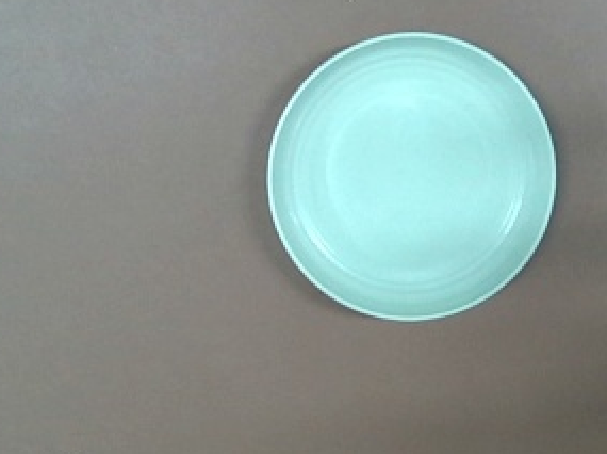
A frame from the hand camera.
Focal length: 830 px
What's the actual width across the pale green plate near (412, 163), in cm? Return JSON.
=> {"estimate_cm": 18.5}
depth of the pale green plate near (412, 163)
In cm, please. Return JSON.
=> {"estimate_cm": 54.5}
